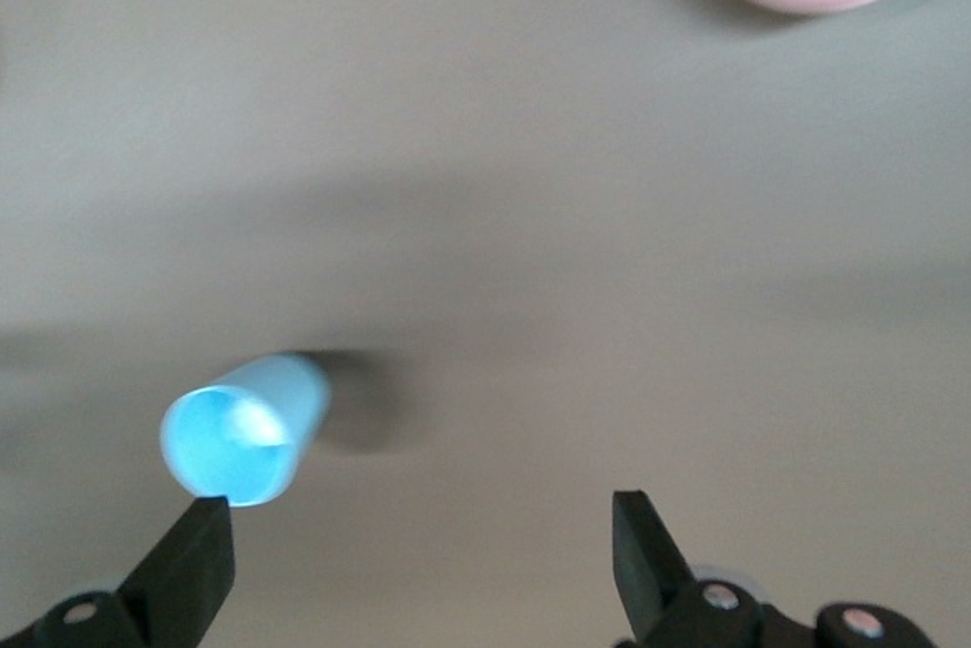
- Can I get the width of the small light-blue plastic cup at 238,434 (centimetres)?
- Approximately 7.3 centimetres
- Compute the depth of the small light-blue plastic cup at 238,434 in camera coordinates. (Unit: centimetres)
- Approximately 41.0 centimetres
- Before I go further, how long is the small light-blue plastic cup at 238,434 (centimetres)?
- Approximately 10.8 centimetres
